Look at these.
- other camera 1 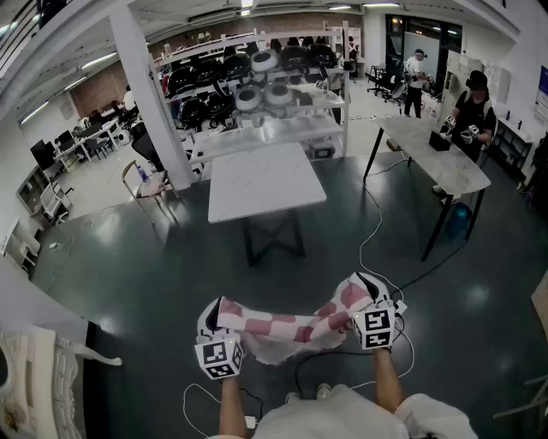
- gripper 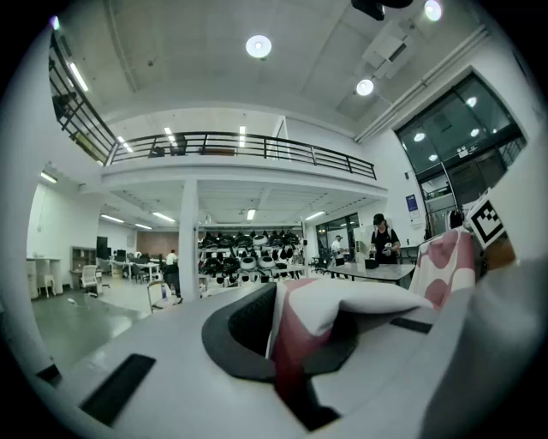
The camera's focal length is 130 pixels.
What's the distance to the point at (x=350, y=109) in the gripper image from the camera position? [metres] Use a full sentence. The point at (x=350, y=109) in the gripper image has a depth from the camera of 3.63 meters.
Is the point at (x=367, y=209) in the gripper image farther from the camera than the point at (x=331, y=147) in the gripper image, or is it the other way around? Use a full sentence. Between the point at (x=331, y=147) in the gripper image and the point at (x=367, y=209) in the gripper image, the one that lies farther from the camera is the point at (x=367, y=209) in the gripper image.
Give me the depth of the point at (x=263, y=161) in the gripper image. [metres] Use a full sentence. The distance between the lens and the point at (x=263, y=161) in the gripper image is 2.36 meters.
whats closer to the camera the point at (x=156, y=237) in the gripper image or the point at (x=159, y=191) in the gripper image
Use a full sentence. Comparing the point at (x=156, y=237) in the gripper image with the point at (x=159, y=191) in the gripper image, the nearer to the camera is the point at (x=159, y=191) in the gripper image.
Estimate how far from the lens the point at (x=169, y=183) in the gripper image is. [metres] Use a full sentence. The point at (x=169, y=183) in the gripper image is at a depth of 2.00 meters.
